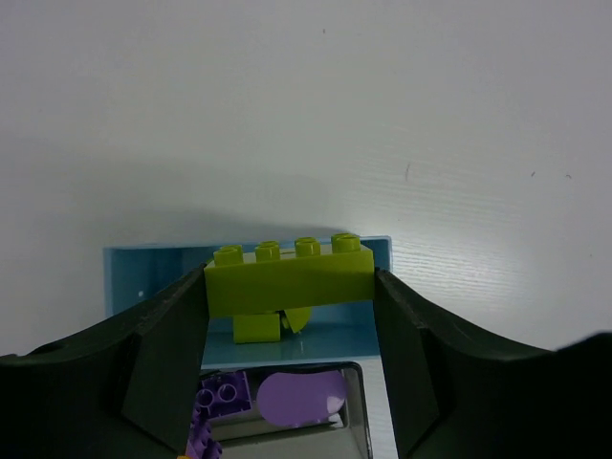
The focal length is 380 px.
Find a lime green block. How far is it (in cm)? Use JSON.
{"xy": [266, 279], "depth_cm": 13.9}
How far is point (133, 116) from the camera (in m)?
0.282
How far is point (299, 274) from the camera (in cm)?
14.0
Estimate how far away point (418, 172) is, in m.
0.298
